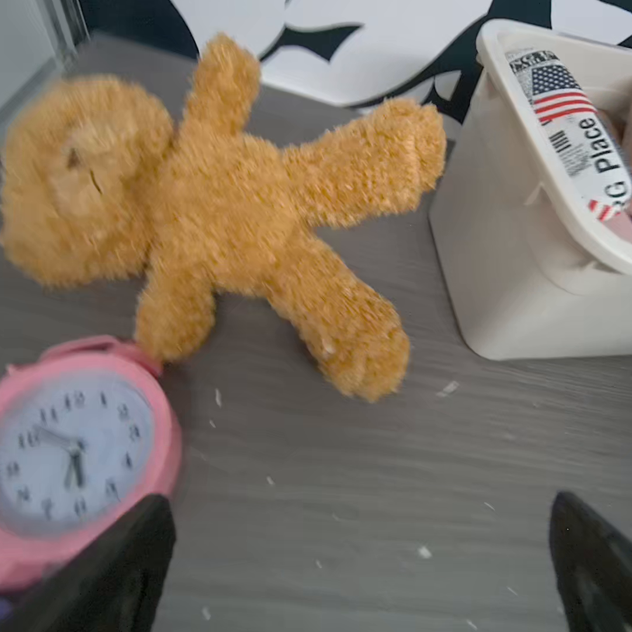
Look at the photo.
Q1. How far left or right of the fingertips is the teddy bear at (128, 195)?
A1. left: 0.141m

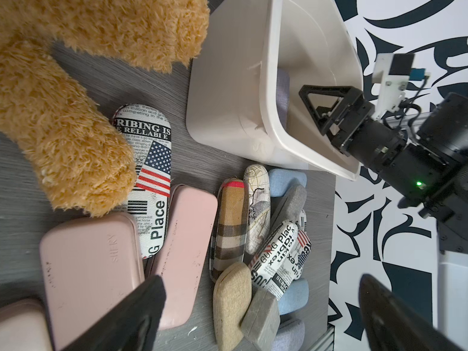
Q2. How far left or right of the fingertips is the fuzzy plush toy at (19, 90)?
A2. left: 0.158m

